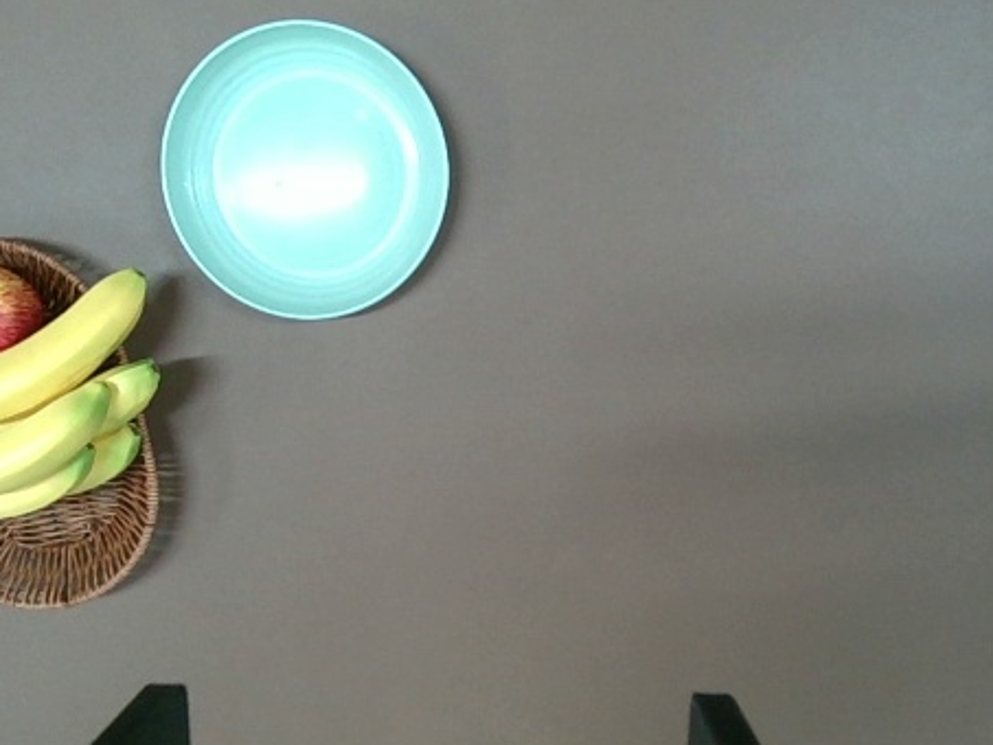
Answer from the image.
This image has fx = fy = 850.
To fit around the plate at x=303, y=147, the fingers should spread 19.7 centimetres.
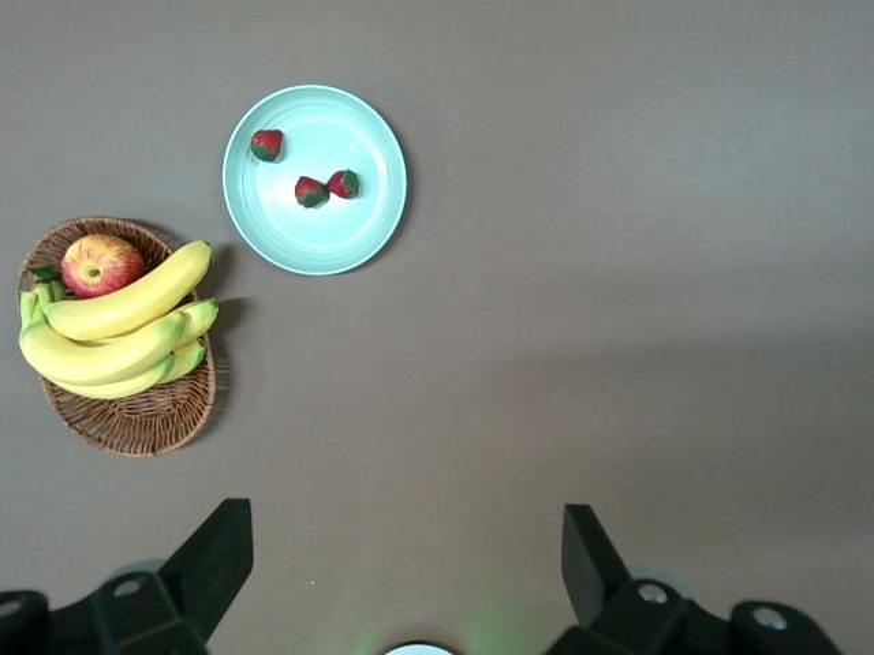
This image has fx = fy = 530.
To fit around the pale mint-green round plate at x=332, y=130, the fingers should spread 19.9 centimetres.
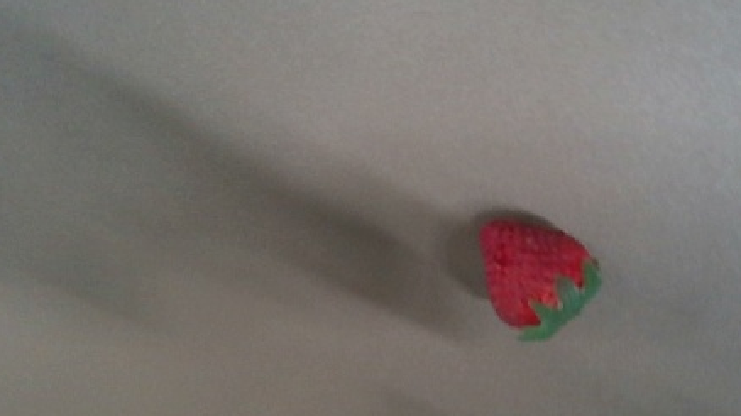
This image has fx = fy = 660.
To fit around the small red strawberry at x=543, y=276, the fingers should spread 3.7 centimetres.
